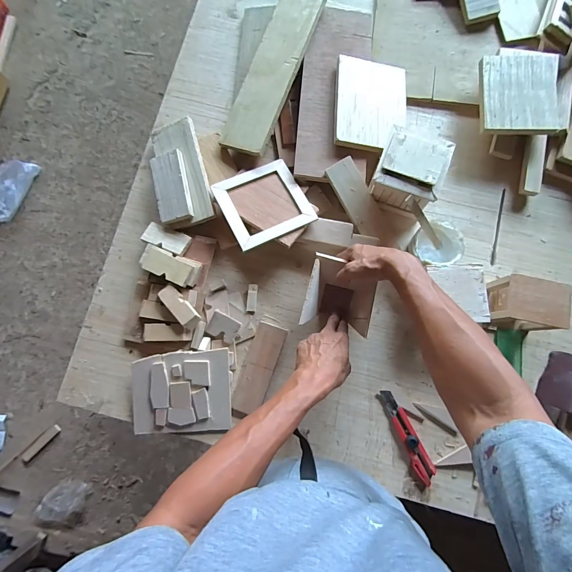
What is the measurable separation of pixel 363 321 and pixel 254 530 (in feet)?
1.101

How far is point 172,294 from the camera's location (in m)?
0.593

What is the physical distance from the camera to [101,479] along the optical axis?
1385mm

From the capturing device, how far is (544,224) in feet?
2.014

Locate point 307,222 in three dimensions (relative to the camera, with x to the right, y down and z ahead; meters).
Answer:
(0.041, -0.118, 0.590)

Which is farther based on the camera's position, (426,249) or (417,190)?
(426,249)

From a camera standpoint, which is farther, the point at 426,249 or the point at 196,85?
the point at 196,85

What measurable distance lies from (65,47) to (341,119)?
1.936 metres

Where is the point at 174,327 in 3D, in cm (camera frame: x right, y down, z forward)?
(-20.1, 7.4, 59.4)

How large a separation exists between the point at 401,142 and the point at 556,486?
50.4 centimetres

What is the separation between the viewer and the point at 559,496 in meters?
0.211

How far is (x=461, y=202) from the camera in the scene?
24.89 inches

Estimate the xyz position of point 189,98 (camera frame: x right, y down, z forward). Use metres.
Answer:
(-0.206, -0.404, 0.704)

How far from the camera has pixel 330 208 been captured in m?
0.635

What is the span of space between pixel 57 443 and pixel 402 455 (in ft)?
4.888

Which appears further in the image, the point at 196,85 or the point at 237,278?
the point at 196,85

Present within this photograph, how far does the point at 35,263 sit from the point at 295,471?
5.464ft

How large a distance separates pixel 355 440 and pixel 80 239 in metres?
1.542

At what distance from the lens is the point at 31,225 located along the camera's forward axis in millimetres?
1567

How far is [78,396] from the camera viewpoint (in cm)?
61.1

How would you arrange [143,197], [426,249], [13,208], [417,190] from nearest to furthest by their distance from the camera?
[417,190]
[426,249]
[143,197]
[13,208]

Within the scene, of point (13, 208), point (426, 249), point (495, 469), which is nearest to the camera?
point (495, 469)

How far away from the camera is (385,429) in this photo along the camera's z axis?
22.42 inches
